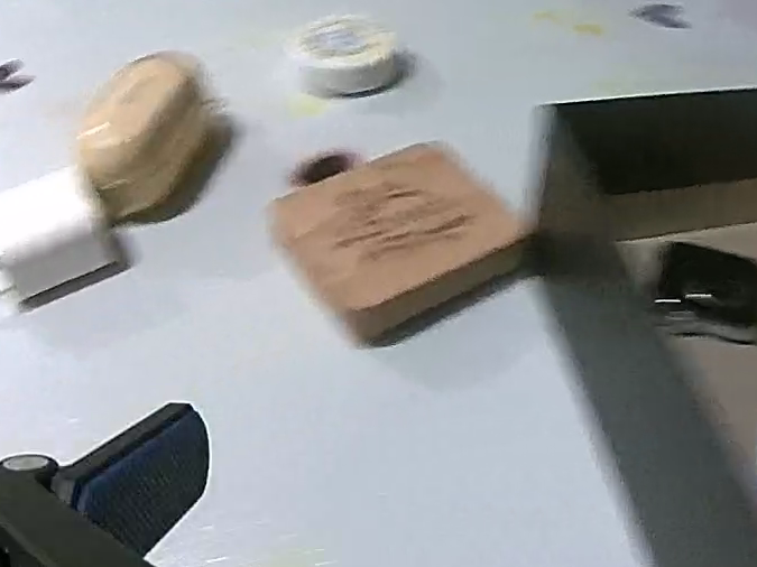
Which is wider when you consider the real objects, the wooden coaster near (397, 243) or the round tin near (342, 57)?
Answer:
the wooden coaster
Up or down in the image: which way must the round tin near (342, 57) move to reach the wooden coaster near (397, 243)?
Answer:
down
